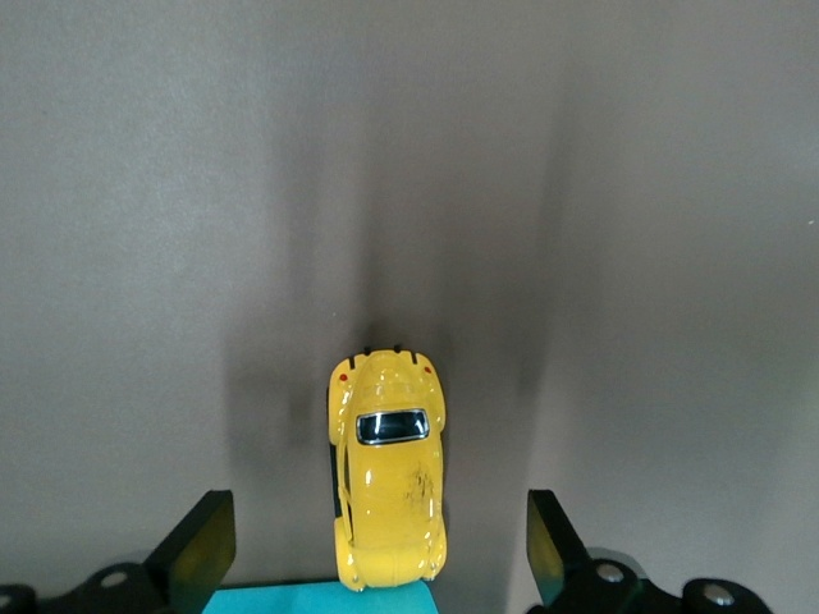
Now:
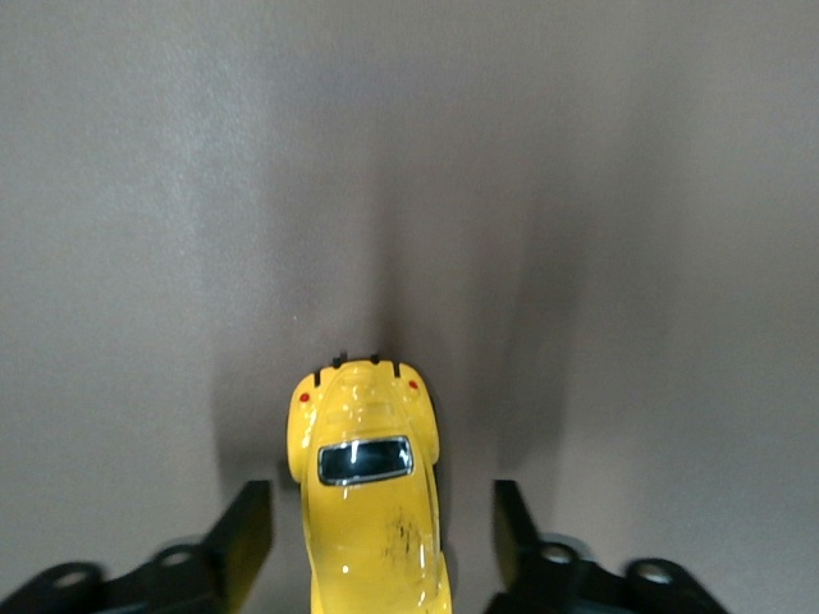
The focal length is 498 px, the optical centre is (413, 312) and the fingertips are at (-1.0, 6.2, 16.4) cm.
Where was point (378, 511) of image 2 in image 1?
[402, 465]
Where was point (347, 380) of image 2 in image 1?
[376, 365]
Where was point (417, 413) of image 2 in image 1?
[431, 392]
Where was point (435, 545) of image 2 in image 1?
[441, 491]
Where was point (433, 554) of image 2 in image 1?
[440, 498]
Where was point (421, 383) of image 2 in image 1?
[433, 368]
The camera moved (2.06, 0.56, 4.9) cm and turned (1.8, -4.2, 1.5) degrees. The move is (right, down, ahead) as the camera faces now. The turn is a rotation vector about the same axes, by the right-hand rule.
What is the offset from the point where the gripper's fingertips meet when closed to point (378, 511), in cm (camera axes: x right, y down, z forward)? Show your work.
Match in image 1: (402, 465)
Lens distortion: small
Without the rotation = (402, 465) rotated by (-1.8, 4.2, -1.5) degrees = (443, 482)
Shift in x = 443 - 378 = 65 px
Pixels from centre = 443 - 413 = 30 px
Depth = (focal length * move right - pixels from centre * move ahead) / shift = (498 * 2.06 - 30 * 4.9) / 65 = (1025.88 - 147) / 65 = 878.88 / 65 = 13.5 cm
Right of the camera = (x - centre x) * depth / focal length = (378 - 413) * 13.5 / 498 = -0.9 cm
Down from the camera = (y - centre y) * depth / focal length = (511 - 312) * 13.5 / 498 = 5.4 cm
From the fingertips = (right, down, depth) - fingertips = (-0.9, 5.4, 13.5) - (-1.0, 6.2, 16.4) = (0.1, -0.8, -2.9) cm
Between the fingers? maybe
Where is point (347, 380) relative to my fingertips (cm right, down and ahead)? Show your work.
Match in image 1: (376, 365)
Lens distortion: small
Without the rotation = (376, 365) rotated by (-1.8, 4.2, -1.5) degrees = (414, 381)
Shift in x = 414 - 347 = 67 px
Pixels from centre = 414 - 413 = 1 px
Depth = (focal length * move right - pixels from centre * move ahead) / shift = (498 * 2.06 - 1 * 4.9) / 67 = (1025.88 - 4.9) / 67 = 1020.98 / 67 = 15.2 cm
Right of the camera = (x - centre x) * depth / focal length = (347 - 413) * 15.2 / 498 = -2.0 cm
Down from the camera = (y - centre y) * depth / focal length = (380 - 312) * 15.2 / 498 = 2.1 cm
From the fingertips = (right, down, depth) - fingertips = (-2.0, 2.1, 15.2) - (-1.0, 6.2, 16.4) = (-1.0, -4.1, -1.2) cm
Between the fingers? no
